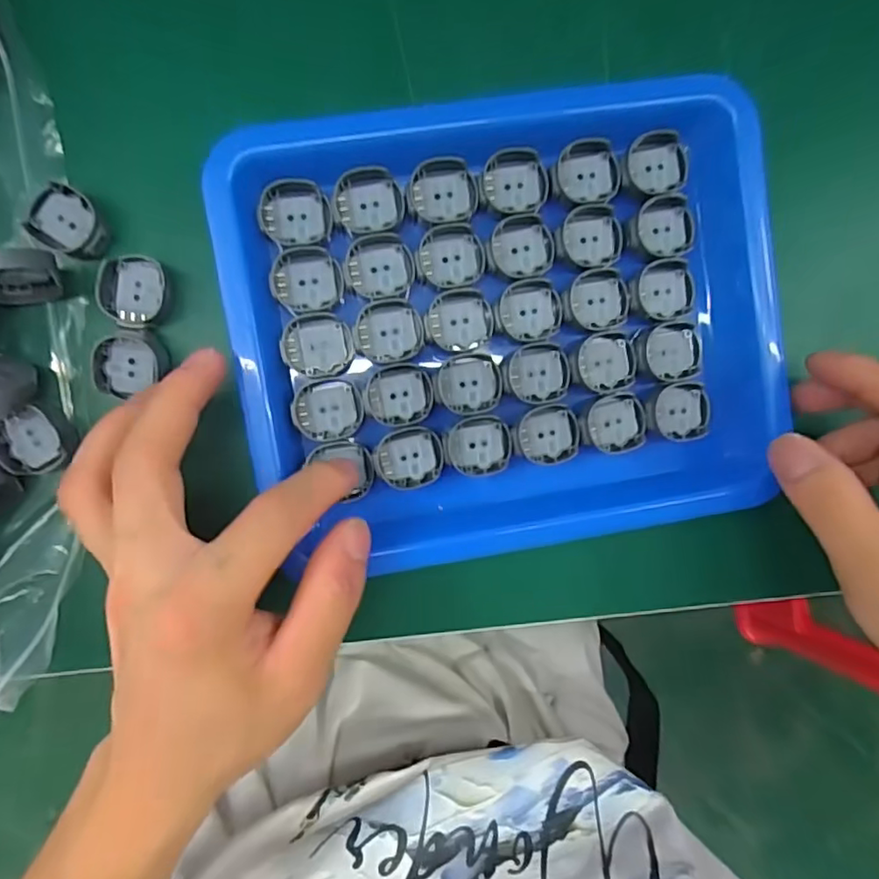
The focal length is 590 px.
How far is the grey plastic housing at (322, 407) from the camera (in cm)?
24.3
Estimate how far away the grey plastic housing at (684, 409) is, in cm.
25.7
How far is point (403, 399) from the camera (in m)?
0.24
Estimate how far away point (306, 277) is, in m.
0.23
